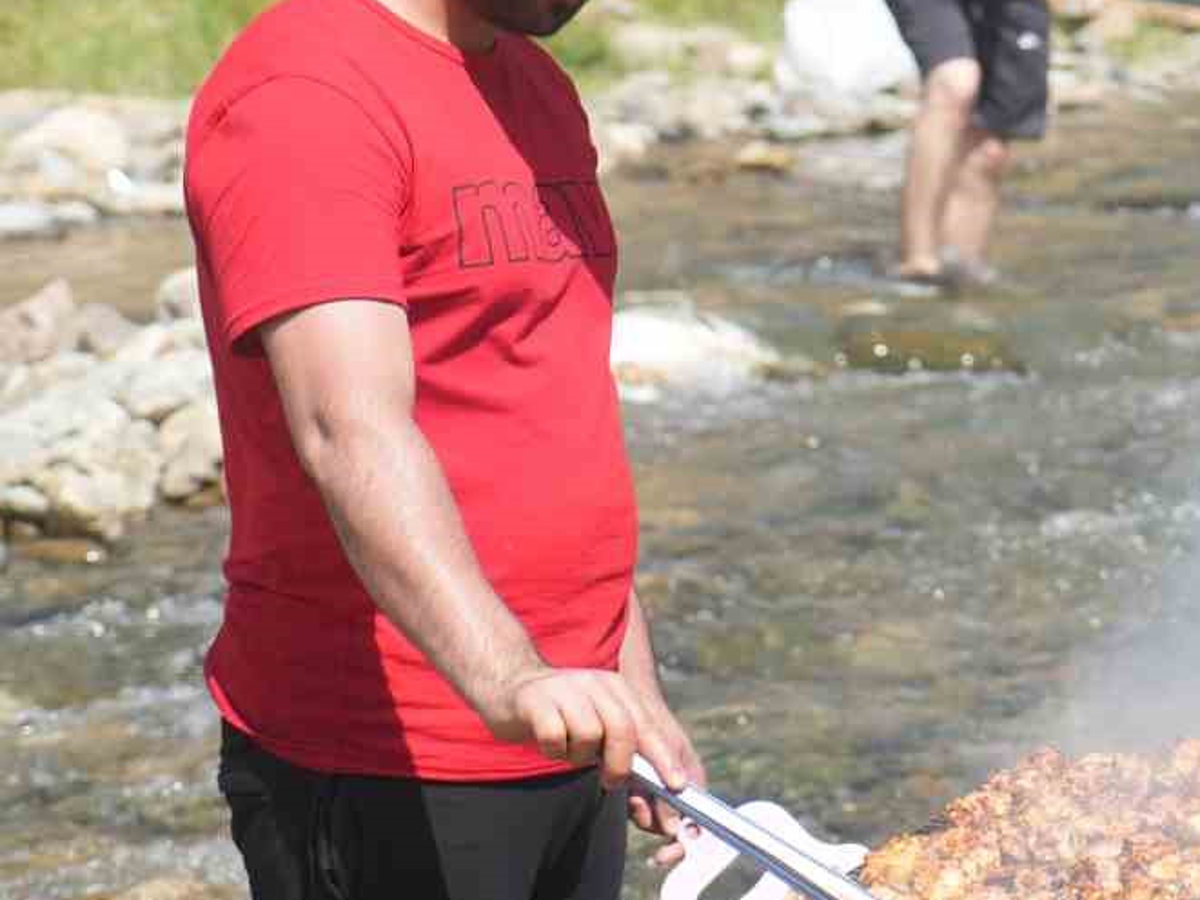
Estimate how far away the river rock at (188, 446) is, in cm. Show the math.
Endpoints: (190, 404), (190, 500)
Real size ≈ 27.0 cm
Size in the image = 500 - 404 = 96 px
Focal length ≈ 2970 px
Depth = focal length * real size / size in the image = 2970 * 27.0 / 96 = 835.3 cm
